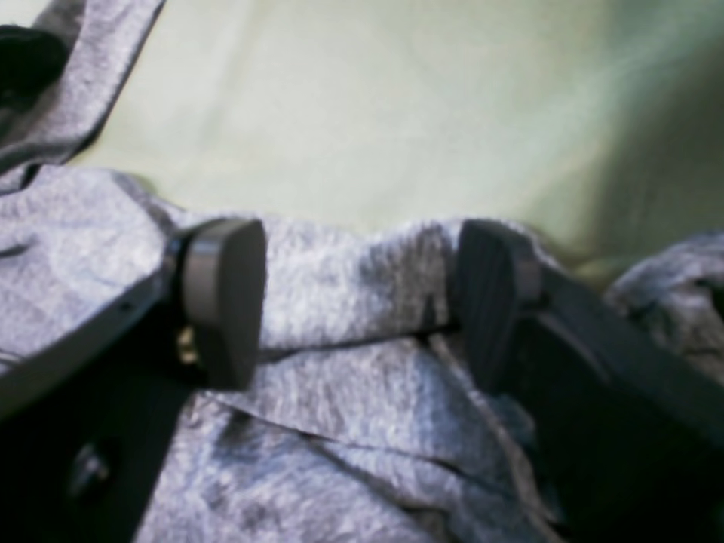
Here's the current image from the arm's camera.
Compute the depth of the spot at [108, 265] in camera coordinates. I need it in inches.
7.4 inches.

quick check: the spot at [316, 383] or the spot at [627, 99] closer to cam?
The spot at [316, 383].

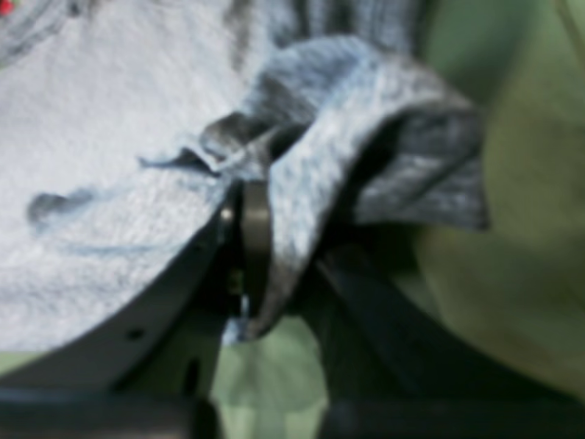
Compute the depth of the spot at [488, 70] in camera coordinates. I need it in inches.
5.8 inches.

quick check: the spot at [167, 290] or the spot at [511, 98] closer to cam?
The spot at [167, 290].

